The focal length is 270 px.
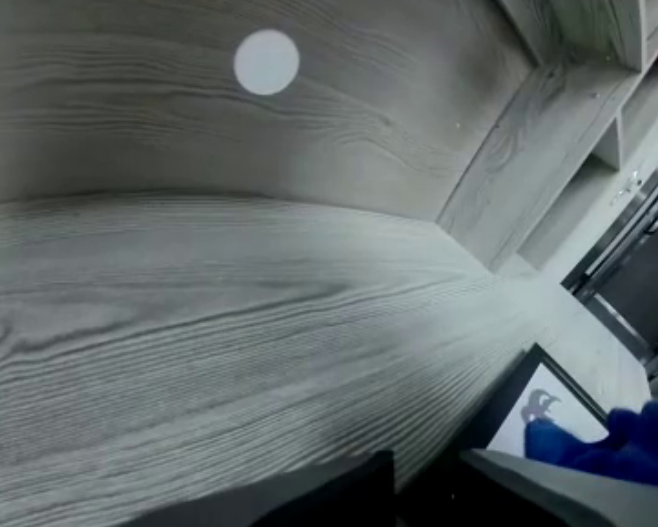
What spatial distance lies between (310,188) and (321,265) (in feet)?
0.385

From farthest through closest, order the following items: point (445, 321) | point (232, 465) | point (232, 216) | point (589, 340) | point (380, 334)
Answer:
point (589, 340) → point (232, 216) → point (445, 321) → point (380, 334) → point (232, 465)

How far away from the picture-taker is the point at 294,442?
96mm

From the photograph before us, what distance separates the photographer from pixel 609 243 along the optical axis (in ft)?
6.069

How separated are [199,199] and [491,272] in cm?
34.8

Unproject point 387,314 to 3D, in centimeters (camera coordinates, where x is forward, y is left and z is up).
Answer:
(18.3, -3.9, -3.4)

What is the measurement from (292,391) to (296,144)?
8.63 inches

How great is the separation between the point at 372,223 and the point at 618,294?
133.65 inches

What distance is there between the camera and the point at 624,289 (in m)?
1.834

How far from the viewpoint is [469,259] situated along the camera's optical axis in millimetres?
345

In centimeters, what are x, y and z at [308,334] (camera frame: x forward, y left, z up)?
(14.8, 1.2, -3.7)

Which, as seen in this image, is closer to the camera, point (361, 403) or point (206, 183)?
point (361, 403)

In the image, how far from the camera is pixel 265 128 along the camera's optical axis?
0.792 ft

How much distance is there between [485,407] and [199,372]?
5.84 inches

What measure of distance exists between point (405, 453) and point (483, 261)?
325 mm

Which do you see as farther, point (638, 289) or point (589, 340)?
point (638, 289)

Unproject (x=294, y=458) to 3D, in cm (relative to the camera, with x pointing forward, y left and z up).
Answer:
(9.0, 1.7, -7.1)

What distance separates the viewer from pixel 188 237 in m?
0.191

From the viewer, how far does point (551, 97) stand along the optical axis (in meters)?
0.267

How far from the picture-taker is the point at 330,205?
12.60 inches

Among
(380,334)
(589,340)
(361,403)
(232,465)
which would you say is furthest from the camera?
(589,340)

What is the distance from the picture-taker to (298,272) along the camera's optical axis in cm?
19.3

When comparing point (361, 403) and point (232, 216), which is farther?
point (232, 216)
